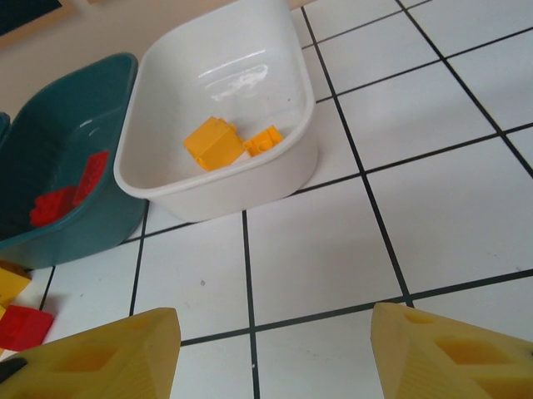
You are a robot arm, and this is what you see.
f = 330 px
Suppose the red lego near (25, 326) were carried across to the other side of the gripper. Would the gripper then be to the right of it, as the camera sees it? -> no
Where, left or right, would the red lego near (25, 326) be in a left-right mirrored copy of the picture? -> right
